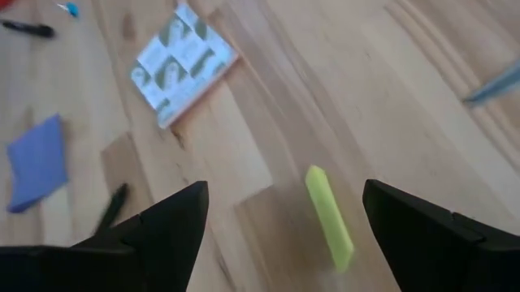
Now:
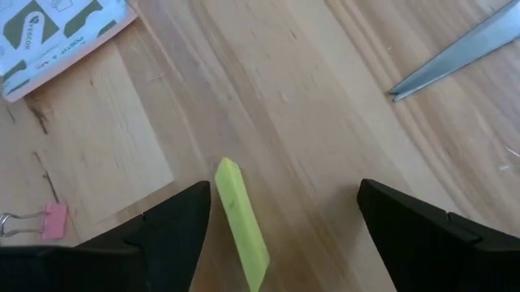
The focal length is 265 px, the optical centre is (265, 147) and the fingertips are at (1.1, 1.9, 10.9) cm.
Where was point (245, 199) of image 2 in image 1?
[331, 199]
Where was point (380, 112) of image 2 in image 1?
[457, 119]
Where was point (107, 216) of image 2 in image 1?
[227, 210]
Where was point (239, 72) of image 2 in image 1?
[320, 90]
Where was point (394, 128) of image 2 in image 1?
[472, 133]
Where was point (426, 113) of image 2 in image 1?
[510, 116]
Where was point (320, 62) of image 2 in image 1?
[393, 76]
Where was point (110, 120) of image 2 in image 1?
[225, 137]
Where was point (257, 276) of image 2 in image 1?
[344, 260]
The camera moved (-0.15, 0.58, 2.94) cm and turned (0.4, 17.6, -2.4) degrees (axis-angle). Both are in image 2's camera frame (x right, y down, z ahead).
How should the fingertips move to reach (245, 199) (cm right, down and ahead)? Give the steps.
Same point in image 1: (331, 199)
Lens distortion: small
Corrected for the turn = (331, 199) rotated by (-0.4, -17.6, 2.4) degrees = (246, 200)
Parallax in x = 246 - 245 = 1 px, too small to triangulate
Depth ≈ 11.4 cm
Right of the camera = (x - centre x) * depth / focal length = (245 - 265) * 11.4 / 265 = -0.9 cm
Down from the camera = (y - centre y) * depth / focal length = (199 - 147) * 11.4 / 265 = 2.2 cm
Offset = (right, down, depth) - fingertips = (-0.9, 2.2, 11.4) - (1.1, 1.9, 10.9) = (-2.0, 0.3, 0.5) cm
Would the fingertips close on that exact spot? yes
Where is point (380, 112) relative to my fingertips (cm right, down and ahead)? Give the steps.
Same point in image 1: (457, 119)
Lens distortion: small
Corrected for the turn = (457, 119) rotated by (-0.4, -17.6, 2.4) degrees = (353, 130)
Parallax in x = 353 - 380 = -27 px
Pixels from centre = 353 - 265 = 88 px
Depth = (focal length * move right - pixels from centre * move ahead) / parallax = (265 * (-0.15) - 88 * 2.94) / (-27) = (-39.75 - 258.72) / (-27) = -298.47 / (-27) = 11.1 cm
Right of the camera = (x - centre x) * depth / focal length = (380 - 265) * 11.1 / 265 = 4.8 cm
Down from the camera = (y - centre y) * depth / focal length = (112 - 147) * 11.1 / 265 = -1.5 cm
Offset = (right, down, depth) - fingertips = (4.8, -1.5, 11.1) - (1.1, 1.9, 10.9) = (3.7, -3.4, 0.2) cm
Would the fingertips close on that exact spot? no
